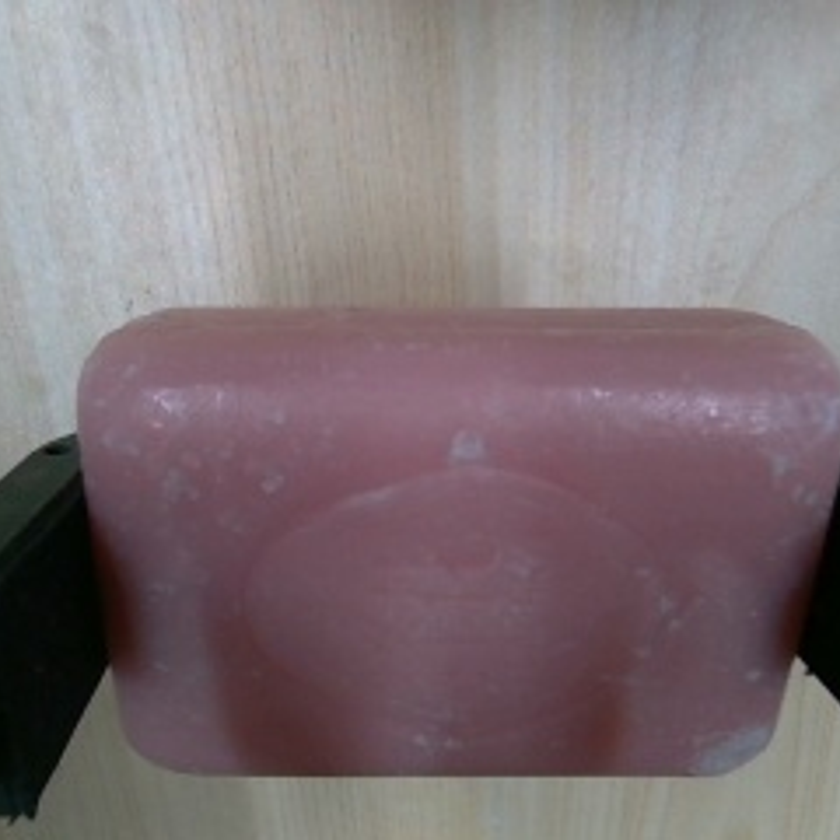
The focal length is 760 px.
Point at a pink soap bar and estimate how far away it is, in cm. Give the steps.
Position in the image: (456, 519)
Edge pixels: (96, 544), (817, 544)
Apparent size = 817 - 96 = 721 px
Real size ~ 6.9 cm
Depth = focal length * real size / apparent size = 760 * 6.9 / 721 = 7.3 cm
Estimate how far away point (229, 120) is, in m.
0.130
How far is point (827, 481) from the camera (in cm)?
7.1
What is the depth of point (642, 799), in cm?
18.3
